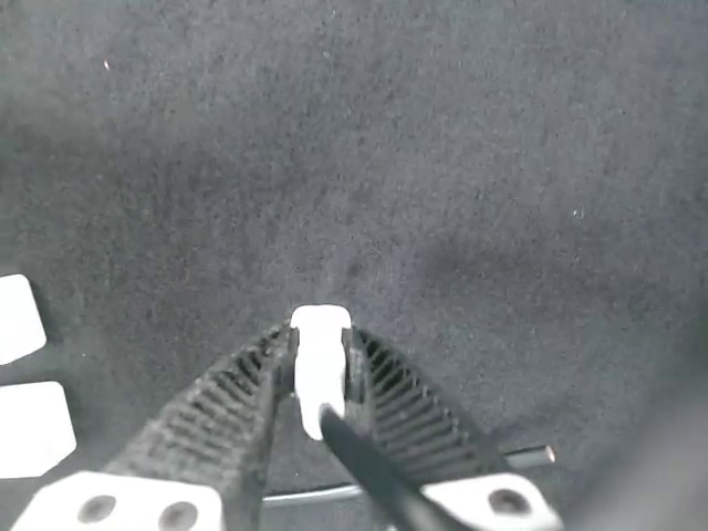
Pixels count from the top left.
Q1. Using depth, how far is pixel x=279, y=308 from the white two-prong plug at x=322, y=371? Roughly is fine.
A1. 7 cm

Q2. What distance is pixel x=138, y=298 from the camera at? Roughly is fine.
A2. I'd say 19 cm.

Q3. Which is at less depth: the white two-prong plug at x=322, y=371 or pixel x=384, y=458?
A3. That would be pixel x=384, y=458.

